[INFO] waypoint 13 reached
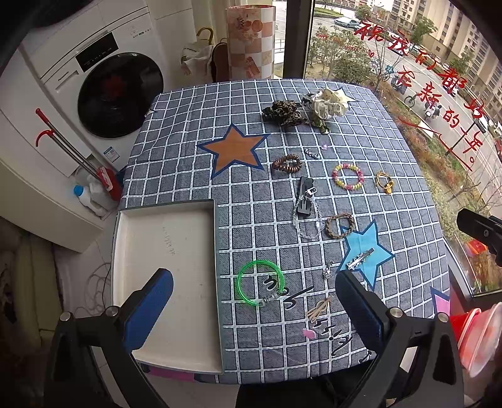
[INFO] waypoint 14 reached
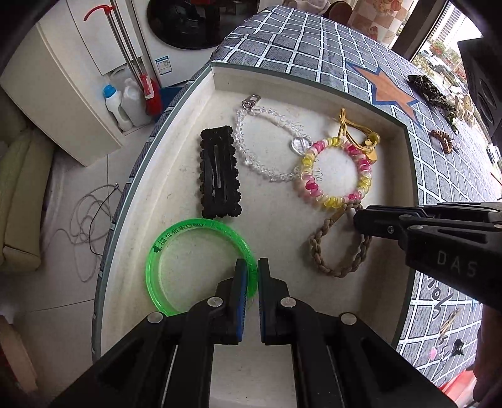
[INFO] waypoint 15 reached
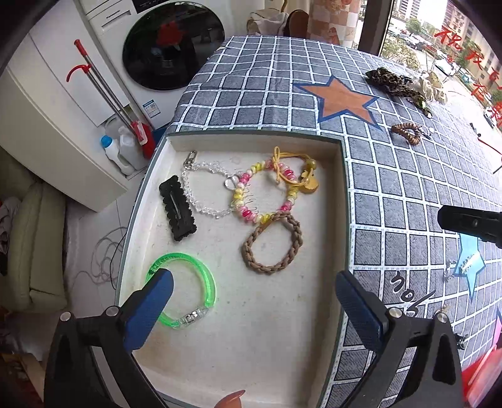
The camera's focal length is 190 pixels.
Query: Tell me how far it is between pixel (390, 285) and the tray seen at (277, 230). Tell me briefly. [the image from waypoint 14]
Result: Roughly 10.9 centimetres.
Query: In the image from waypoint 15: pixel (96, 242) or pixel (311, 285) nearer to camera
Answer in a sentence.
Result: Pixel (311, 285) is nearer the lens.
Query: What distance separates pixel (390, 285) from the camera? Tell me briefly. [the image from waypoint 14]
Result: Around 12.4 centimetres.
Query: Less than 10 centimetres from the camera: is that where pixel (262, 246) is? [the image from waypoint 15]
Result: No
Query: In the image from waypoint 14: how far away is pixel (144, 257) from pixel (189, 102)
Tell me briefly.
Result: Roughly 13.5 centimetres.
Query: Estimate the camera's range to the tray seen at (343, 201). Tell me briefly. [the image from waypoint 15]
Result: Close to 16.8 centimetres.
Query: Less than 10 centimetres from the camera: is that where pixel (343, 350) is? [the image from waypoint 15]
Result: No
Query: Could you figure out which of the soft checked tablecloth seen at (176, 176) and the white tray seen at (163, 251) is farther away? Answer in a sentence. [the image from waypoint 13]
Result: The soft checked tablecloth lies farther out.
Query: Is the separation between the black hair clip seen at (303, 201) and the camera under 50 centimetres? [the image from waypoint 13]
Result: Yes
